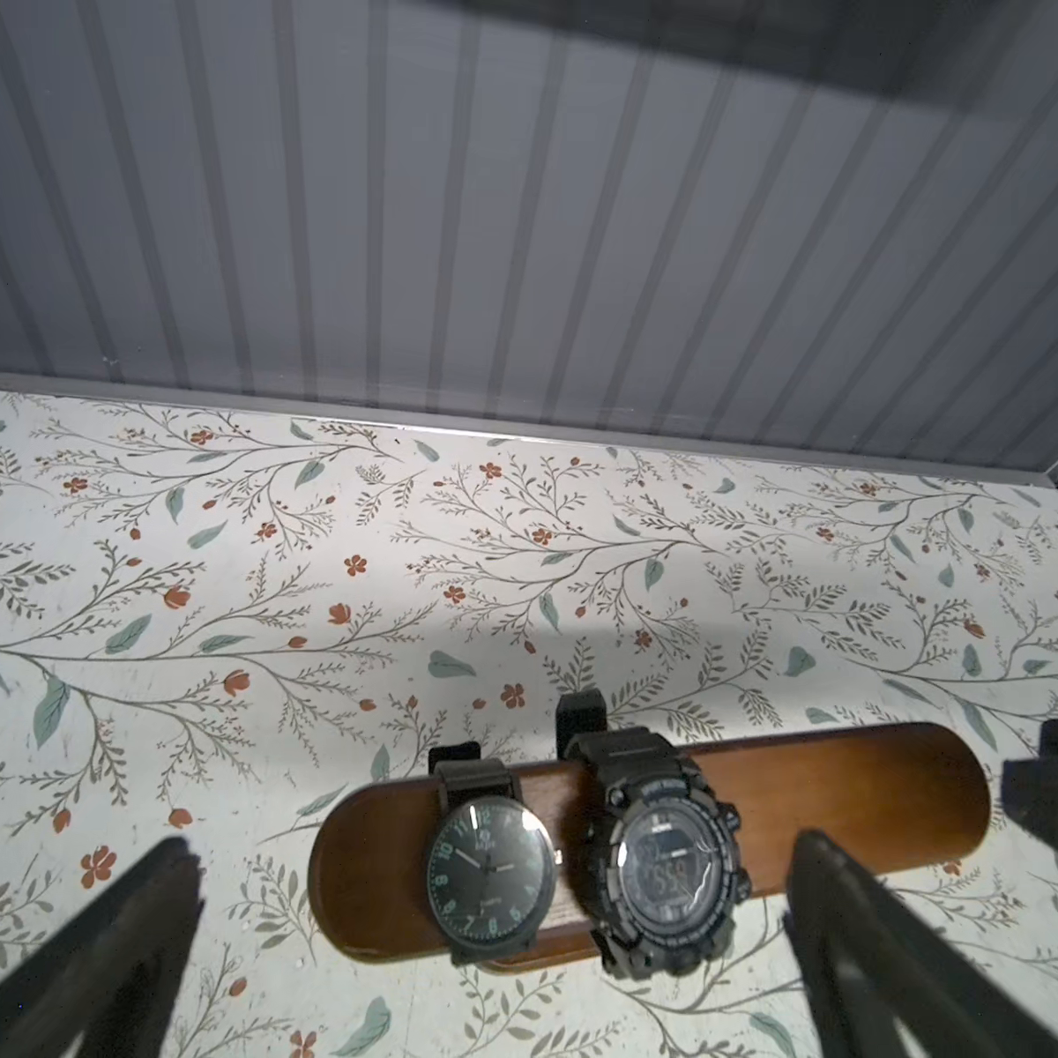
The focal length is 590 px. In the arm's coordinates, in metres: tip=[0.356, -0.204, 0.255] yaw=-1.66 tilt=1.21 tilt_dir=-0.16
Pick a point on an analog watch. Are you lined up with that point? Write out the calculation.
Analog watch: pixel (490, 871)
Going straight down, the gripper lands at: (423, 963)
Error right in the image ~ 0.016 m
Error up in the image ~ 0.019 m
Image right, in the arm's axes = (cos(yaw), sin(yaw)) = (cos(-1.66), sin(-1.66)) = (-0.089, -0.996)
Image up, in the arm's axes = (-sin(yaw), cos(yaw)) = (0.996, -0.089)
Move = error right * image right + error up * image up = 0.016 * (-0.089, -0.996) + 0.019 * (0.996, -0.089) = (0.018, -0.018) m
New position = tip + move = (0.356, -0.204) + (0.018, -0.018) = (0.374, -0.222) m
Length of the move = sqrt(0.018**2 + (-0.018)**2) = 0.025 m
Lined up (within 0.02 m)? 0.025 >= 0.02, so no
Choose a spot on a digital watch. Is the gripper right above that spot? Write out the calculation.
Digital watch: pixel (671, 871)
Going straight down, the gripper lands at: (423, 963)
Error right in the image ~ 0.069 m
Error up in the image ~ 0.019 m
Image right, in the arm's axes = (cos(yaw), sin(yaw)) = (cos(-1.66), sin(-1.66)) = (-0.089, -0.996)
Image up, in the arm's axes = (-sin(yaw), cos(yaw)) = (0.996, -0.089)
Move = error right * image right + error up * image up = 0.069 * (-0.089, -0.996) + 0.019 * (0.996, -0.089) = (0.013, -0.070) m
New position = tip + move = (0.356, -0.204) + (0.013, -0.070) = (0.369, -0.274) m
Length of the move = sqrt(0.013**2 + (-0.070)**2) = 0.071 m
Lined up (within 0.02 m)? 0.071 >= 0.02, so no
